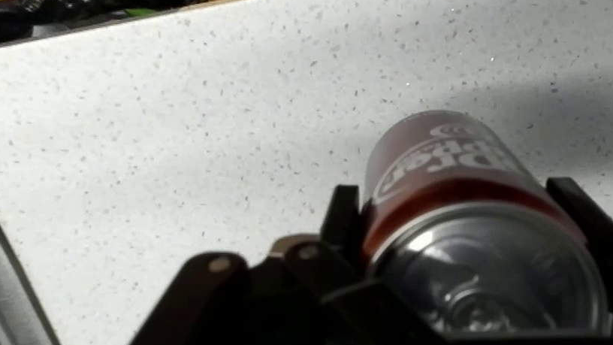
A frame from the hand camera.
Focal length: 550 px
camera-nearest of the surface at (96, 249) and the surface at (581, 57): The surface at (581, 57)
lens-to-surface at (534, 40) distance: 0.28 metres
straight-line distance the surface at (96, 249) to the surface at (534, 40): 0.29 metres
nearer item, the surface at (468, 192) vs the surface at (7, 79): The surface at (468, 192)
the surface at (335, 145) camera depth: 0.32 metres
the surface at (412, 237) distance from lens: 0.12 metres
